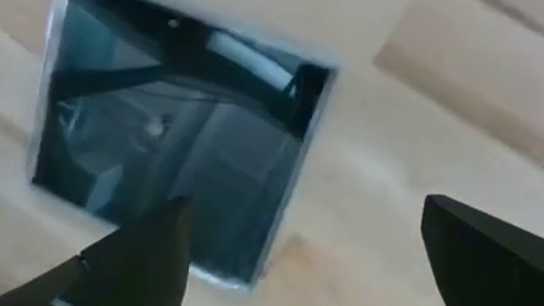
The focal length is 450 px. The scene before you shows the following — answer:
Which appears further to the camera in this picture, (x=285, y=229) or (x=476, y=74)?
(x=285, y=229)

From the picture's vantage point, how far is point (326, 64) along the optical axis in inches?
7.91

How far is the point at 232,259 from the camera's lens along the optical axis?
0.779ft

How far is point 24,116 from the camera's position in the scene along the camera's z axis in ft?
0.83

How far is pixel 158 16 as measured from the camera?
0.22 meters

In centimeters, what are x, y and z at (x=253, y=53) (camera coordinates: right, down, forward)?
(-0.8, -4.6, 20.9)

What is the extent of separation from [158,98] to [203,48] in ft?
0.12

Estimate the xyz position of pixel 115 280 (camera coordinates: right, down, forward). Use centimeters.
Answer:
(-2.3, 1.8, 6.6)

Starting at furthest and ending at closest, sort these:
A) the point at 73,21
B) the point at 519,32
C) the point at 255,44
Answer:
the point at 73,21, the point at 255,44, the point at 519,32

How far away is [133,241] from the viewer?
8.0 cm

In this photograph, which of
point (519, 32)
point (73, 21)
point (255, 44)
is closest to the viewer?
point (519, 32)

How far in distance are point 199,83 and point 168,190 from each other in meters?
0.06

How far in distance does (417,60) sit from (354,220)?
78 millimetres

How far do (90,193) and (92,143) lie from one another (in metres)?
0.03

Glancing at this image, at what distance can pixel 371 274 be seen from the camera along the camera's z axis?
21.8 cm

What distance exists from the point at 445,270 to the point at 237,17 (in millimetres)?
149

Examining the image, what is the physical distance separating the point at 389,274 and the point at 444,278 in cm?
12.2

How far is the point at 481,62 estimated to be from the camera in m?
0.18

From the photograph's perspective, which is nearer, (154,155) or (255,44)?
(255,44)

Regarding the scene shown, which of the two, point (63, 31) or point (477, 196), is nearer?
point (477, 196)

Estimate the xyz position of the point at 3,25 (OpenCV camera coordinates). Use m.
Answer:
(-0.145, -0.069, 0.244)

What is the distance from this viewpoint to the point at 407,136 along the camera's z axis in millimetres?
198

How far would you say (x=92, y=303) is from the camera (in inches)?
2.37
